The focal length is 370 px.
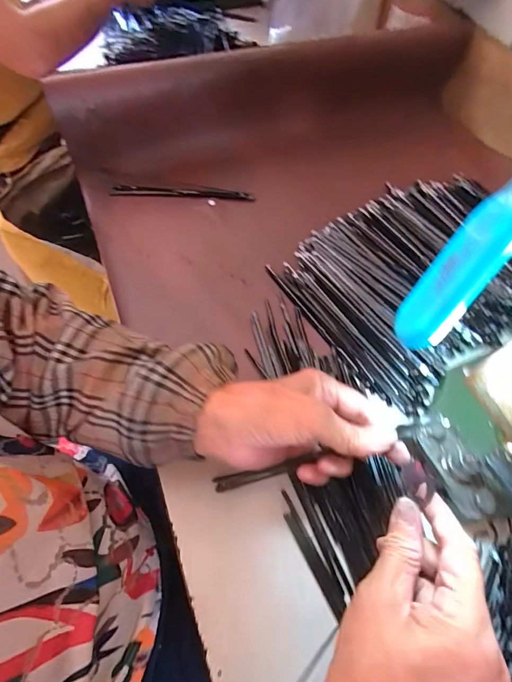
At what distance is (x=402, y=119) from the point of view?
59.2 cm

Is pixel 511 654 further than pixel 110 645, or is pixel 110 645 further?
pixel 110 645

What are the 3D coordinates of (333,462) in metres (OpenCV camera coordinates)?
(0.055, 0.086, 0.260)

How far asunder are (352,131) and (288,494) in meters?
0.548

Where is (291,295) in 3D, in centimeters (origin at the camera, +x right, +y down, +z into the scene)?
(4.0, -5.2, 41.2)

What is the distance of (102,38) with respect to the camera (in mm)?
687

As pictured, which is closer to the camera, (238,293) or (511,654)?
(511,654)

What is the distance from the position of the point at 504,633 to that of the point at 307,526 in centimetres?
15.7

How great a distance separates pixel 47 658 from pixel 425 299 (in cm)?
30.8

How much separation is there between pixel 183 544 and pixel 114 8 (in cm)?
88.9

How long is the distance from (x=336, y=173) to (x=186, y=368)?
50.2cm

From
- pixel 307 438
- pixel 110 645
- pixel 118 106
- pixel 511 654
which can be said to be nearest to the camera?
pixel 307 438

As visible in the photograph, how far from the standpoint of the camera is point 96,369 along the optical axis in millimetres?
269

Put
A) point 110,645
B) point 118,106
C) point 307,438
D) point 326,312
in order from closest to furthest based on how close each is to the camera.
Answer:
point 307,438 < point 110,645 < point 326,312 < point 118,106

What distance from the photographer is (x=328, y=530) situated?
0.299m

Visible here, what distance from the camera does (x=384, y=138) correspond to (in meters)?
0.602

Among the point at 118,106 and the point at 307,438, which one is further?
the point at 118,106

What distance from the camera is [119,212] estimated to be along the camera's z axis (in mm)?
463

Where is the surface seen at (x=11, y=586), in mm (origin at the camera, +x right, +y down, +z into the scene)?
(-148, 149, 221)

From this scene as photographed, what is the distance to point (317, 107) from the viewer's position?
1.734ft

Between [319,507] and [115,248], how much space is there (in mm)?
349

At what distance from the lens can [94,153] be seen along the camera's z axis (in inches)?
18.78

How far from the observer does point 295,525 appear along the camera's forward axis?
30.0 centimetres
